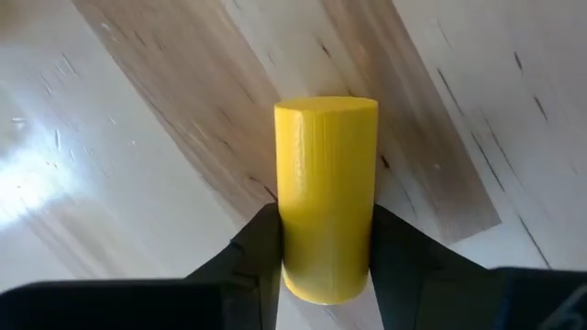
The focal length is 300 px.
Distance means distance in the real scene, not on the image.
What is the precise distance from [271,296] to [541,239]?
9.5 cm

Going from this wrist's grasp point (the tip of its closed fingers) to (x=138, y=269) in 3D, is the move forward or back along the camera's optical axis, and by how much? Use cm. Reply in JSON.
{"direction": "forward", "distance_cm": 1.9}

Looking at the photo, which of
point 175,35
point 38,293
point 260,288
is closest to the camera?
point 38,293

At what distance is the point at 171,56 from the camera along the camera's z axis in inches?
3.90

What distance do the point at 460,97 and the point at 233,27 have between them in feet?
0.246

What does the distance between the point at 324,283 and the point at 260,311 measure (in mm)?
23

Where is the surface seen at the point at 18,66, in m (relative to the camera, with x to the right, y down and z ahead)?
(-0.101, -0.037, 0.107)

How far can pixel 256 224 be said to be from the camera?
0.087 metres

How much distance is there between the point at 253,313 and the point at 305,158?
0.128 ft

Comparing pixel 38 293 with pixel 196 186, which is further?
pixel 196 186

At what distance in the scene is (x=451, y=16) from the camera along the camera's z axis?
0.086 m

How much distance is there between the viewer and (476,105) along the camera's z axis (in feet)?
0.302

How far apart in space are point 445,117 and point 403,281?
0.177ft

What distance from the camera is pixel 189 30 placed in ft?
0.315

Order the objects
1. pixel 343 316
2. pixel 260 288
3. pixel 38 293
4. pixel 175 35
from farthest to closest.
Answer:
pixel 343 316 > pixel 175 35 > pixel 260 288 > pixel 38 293

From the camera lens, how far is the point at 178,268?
12.6 cm

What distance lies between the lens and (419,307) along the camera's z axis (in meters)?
0.064

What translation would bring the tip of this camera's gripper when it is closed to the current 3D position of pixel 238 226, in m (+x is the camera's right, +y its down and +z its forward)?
(-0.032, 0.004, 0.006)

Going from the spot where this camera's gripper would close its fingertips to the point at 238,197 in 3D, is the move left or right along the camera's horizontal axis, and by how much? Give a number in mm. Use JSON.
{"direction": "left", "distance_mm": 31}

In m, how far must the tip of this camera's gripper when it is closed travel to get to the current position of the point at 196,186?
0.049

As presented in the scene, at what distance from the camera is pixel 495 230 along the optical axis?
10.4 cm

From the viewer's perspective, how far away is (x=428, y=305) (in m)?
0.061

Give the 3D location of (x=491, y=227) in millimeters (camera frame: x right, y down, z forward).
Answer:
(69, 21, 103)

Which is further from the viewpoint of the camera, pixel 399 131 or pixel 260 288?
pixel 399 131

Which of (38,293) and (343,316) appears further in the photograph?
(343,316)

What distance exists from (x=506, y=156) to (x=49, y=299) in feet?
0.383

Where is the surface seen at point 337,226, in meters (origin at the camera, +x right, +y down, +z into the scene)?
(0.012, 0.016, 0.083)
